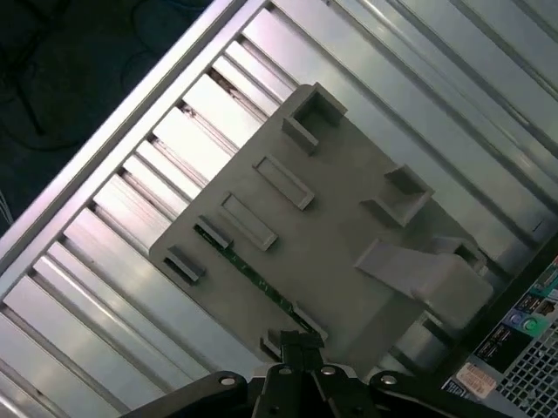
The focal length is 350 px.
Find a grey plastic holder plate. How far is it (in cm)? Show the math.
Pixel: (310, 243)
Edges: (227, 165), (406, 328)
Size in pixels = √((406 − 227)² + (328 − 165)²) = 242 px
Physical size ≈ 21.5 cm
Distance = focal length × physical size / size in pixels = 350 × 21.5 / 242 = 31.1 cm
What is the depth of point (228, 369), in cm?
30.7
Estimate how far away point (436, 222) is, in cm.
30.4
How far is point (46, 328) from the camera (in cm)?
30.3
